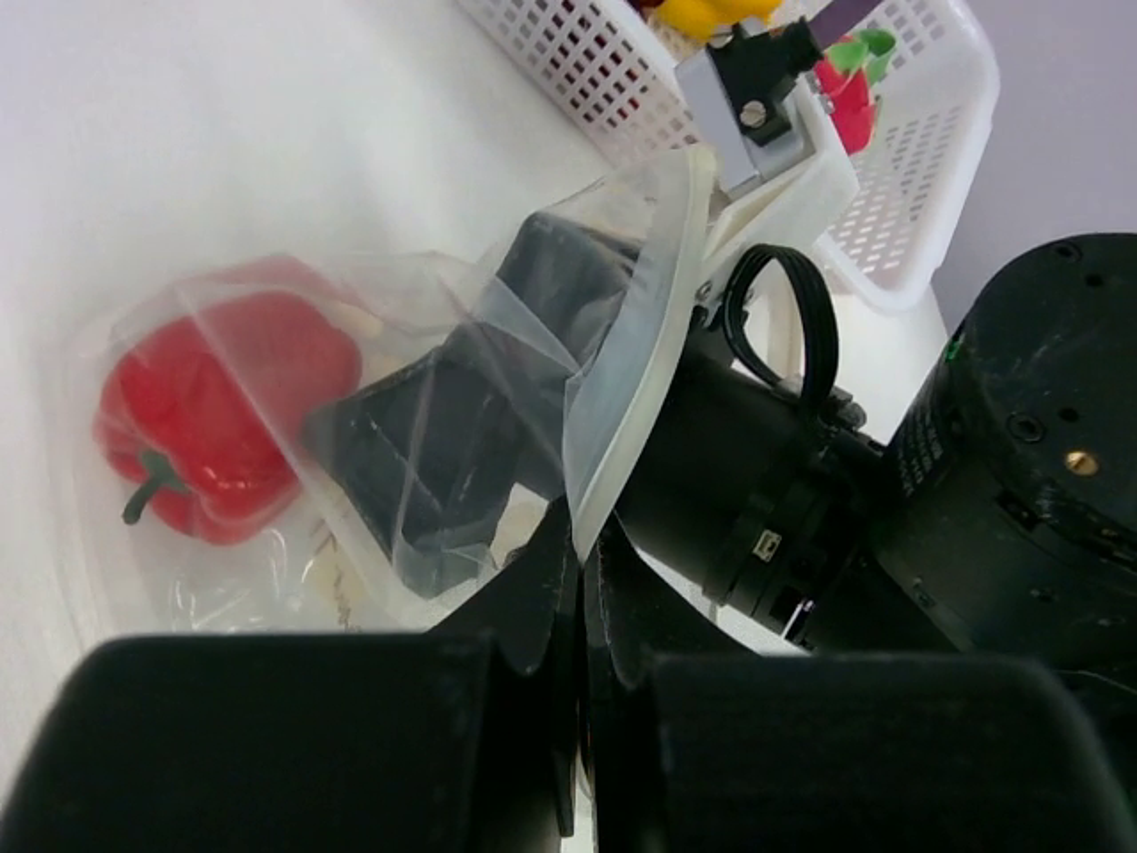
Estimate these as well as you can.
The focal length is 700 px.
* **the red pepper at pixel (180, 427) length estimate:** 101 millimetres.
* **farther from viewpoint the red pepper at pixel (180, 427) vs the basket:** The basket.
